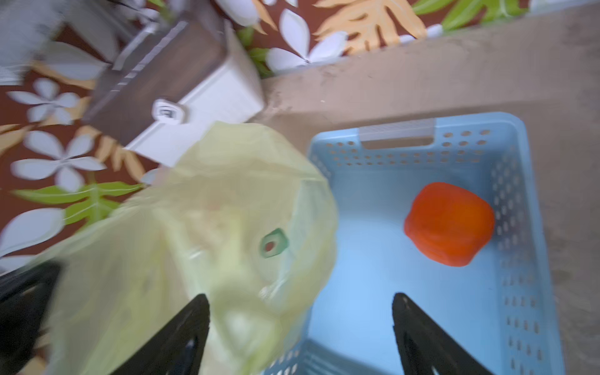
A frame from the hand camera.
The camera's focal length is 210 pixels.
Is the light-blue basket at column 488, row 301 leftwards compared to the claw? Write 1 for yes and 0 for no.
0

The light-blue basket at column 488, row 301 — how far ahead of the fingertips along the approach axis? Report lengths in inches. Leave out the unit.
3.1

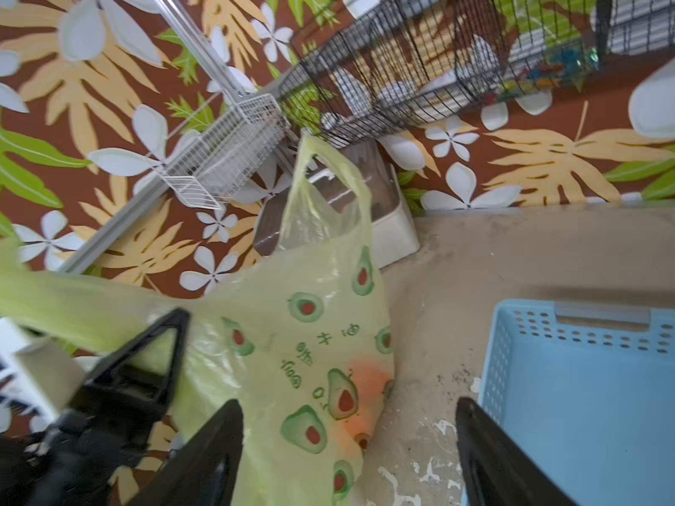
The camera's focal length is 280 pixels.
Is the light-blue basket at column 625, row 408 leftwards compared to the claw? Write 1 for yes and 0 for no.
0

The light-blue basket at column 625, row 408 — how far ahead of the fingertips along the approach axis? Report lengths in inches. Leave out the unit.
5.9

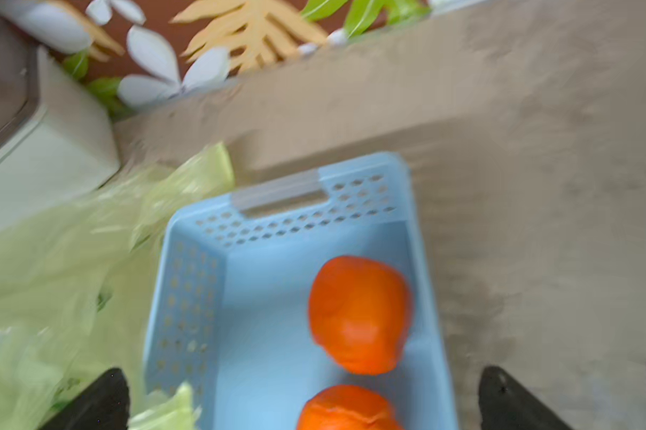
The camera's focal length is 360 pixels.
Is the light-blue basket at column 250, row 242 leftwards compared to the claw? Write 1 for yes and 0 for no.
1

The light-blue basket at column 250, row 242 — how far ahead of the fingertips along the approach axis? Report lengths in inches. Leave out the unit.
9.1

